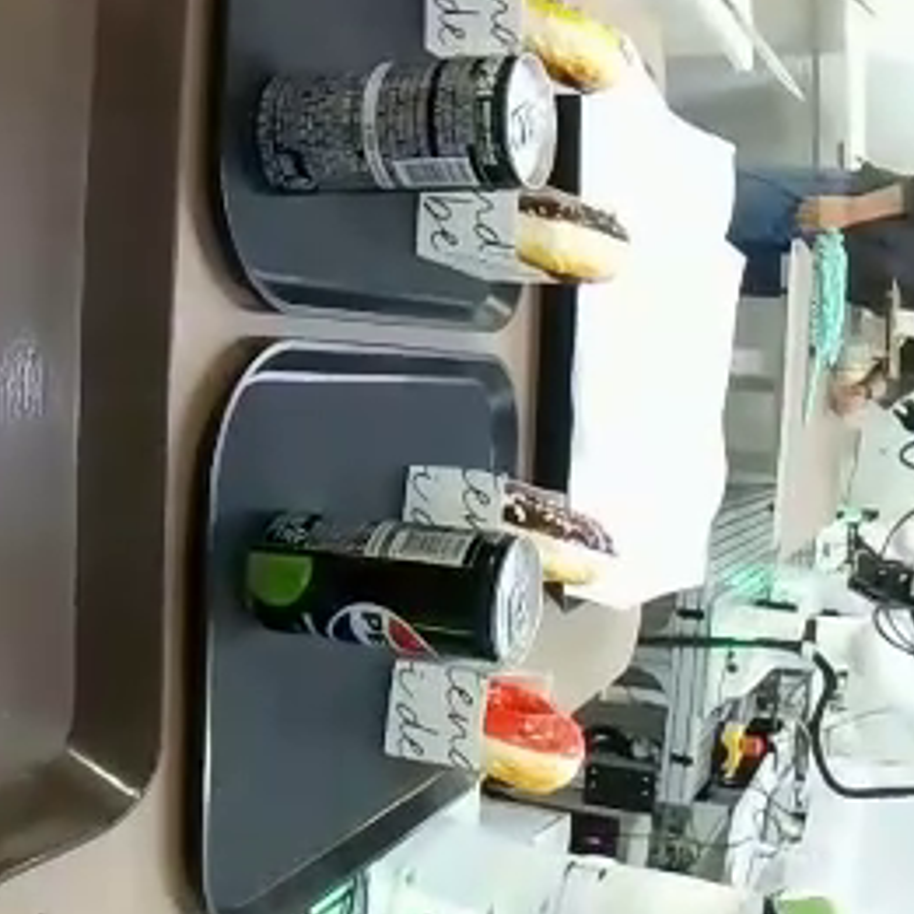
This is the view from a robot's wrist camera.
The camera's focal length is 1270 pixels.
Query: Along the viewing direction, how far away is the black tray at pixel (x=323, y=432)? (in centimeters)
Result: 58 centimeters.
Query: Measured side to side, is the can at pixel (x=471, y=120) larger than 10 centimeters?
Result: No.
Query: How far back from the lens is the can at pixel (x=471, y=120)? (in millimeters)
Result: 436 millimeters.
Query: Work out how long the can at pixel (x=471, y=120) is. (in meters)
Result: 0.12 meters.
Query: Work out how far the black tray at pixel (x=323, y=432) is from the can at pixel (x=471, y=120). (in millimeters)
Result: 183 millimeters.
